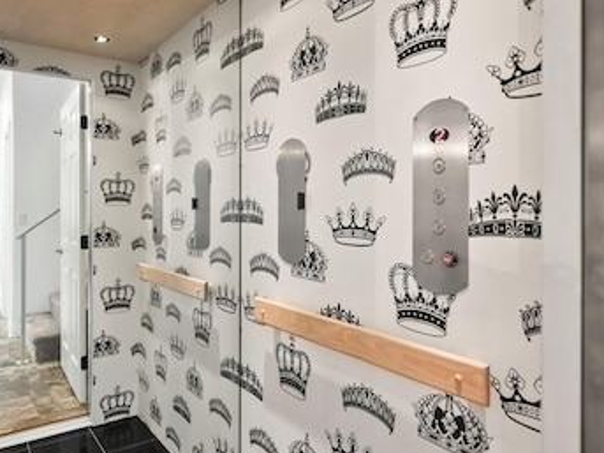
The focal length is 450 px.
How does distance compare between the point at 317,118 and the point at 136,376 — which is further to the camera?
the point at 136,376

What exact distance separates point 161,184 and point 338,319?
168 cm

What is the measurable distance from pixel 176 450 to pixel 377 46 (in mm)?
2310

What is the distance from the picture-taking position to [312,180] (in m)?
1.49

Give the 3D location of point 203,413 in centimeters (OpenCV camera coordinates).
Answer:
(-47, 89, 224)

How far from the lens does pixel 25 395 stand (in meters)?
3.28

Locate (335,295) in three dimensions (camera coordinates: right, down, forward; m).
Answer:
(0.10, 0.21, 1.42)

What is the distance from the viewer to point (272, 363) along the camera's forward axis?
172 cm

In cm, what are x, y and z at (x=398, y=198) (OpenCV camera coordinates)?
(26, -8, 120)

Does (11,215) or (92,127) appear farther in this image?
(11,215)

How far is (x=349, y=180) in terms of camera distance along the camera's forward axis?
1.35 m

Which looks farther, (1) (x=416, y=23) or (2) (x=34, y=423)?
(2) (x=34, y=423)

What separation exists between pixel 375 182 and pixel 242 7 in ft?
3.62

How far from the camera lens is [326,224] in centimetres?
144

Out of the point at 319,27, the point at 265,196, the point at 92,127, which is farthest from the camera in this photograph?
the point at 92,127

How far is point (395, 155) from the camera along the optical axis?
121 cm

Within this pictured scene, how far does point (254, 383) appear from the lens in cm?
182

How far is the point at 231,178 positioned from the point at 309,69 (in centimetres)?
66

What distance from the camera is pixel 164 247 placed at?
2644 mm

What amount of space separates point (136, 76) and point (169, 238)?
1.17m

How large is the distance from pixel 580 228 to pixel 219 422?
1.86 m

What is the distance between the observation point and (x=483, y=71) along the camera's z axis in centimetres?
99

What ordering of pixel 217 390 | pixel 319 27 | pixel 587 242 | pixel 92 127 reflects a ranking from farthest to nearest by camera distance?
pixel 92 127, pixel 217 390, pixel 319 27, pixel 587 242
